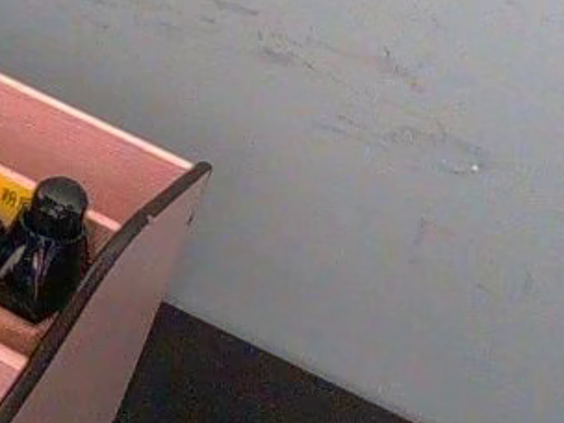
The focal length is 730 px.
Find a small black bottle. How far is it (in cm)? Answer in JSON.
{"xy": [36, 269], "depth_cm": 21.9}
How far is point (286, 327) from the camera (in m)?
0.45
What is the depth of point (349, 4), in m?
0.37
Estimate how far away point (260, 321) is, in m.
0.45
